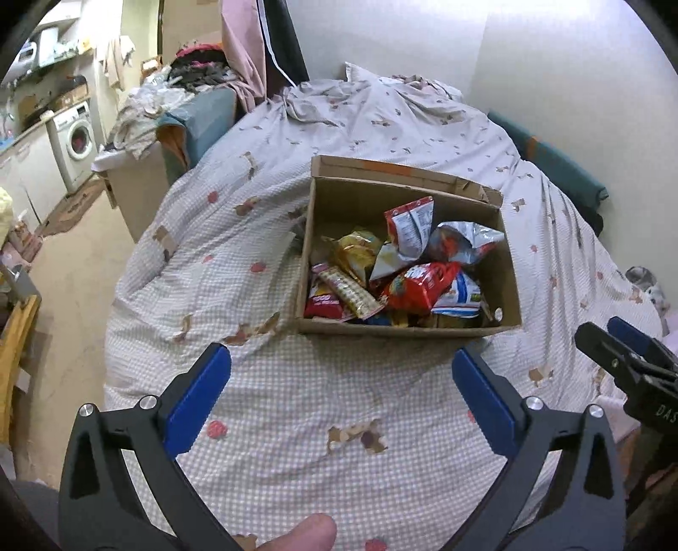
Estimate the camera's range to the checked bedspread at x=296, y=423. I need it in metres.
0.242
Locate a long checkered biscuit pack with one point.
x=350, y=293
Compute the norm of the vector from pixel x=547, y=382 to pixel x=226, y=454. I need it in metres.
0.443
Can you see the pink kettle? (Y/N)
N
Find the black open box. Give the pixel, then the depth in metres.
not in frame
Point to a red packet.
x=323, y=306
